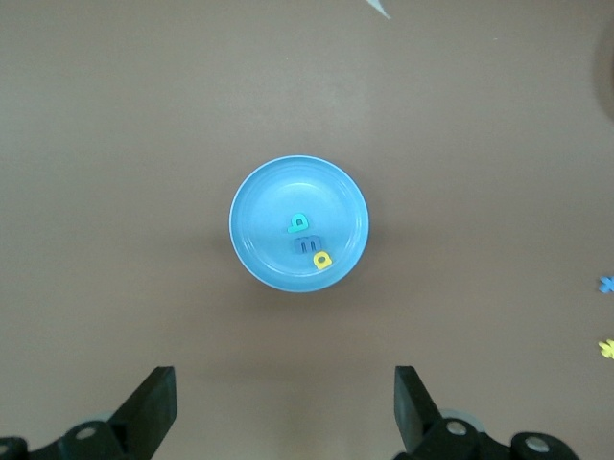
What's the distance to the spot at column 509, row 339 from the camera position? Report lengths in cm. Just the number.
58.9
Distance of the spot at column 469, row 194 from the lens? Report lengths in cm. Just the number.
54.4
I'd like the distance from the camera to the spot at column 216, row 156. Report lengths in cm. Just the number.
52.9
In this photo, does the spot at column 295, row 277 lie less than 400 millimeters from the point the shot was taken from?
No
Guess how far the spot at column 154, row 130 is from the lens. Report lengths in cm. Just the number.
52.1
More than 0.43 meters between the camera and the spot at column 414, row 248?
Yes
